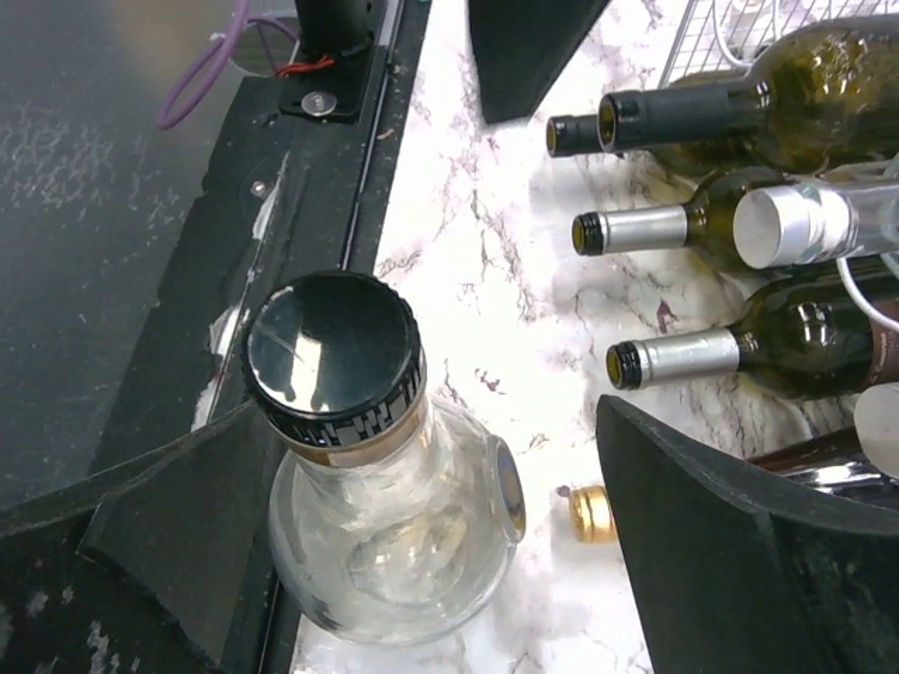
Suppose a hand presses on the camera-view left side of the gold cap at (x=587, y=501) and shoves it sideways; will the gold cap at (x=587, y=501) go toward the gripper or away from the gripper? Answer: away from the gripper
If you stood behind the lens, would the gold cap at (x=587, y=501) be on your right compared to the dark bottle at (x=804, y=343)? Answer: no
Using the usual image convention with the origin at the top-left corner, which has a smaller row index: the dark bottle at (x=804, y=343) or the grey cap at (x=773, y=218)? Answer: the grey cap
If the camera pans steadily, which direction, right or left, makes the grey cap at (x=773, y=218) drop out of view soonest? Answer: left
